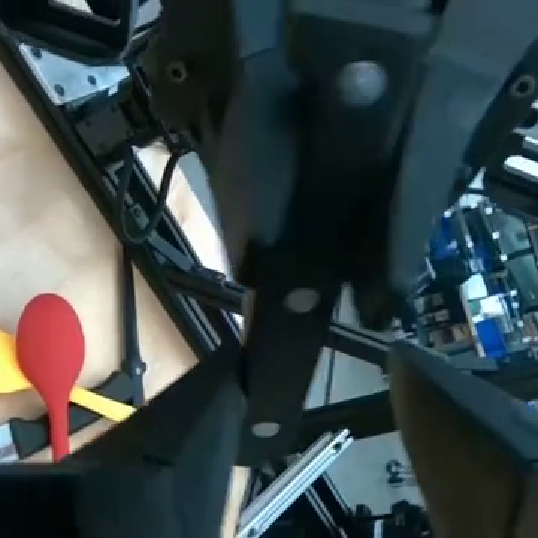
Mirror the photo across its vertical centre line. From the handle seen at x=108, y=408, which way is the knife blade seen at x=18, y=438 now, left or right? right
If you scatter-plot the objects' pixel coordinates on matplotlib's default y-up axes without inverting them, which of the red spoon seen at x=48, y=326 or the handle seen at x=108, y=408 is plotted lower? the red spoon
Suppose a check flags an error unless the handle seen at x=108, y=408 sits left of the gripper from the camera's view. Would the check pass? yes
Turn the image upside down: which of the handle seen at x=108, y=408 or the red spoon seen at x=48, y=326 would now appear higher? the handle
Which direction, left or right, do you sweep the knife blade seen at x=18, y=438 to get it farther from the gripper, as the camera sees it? left
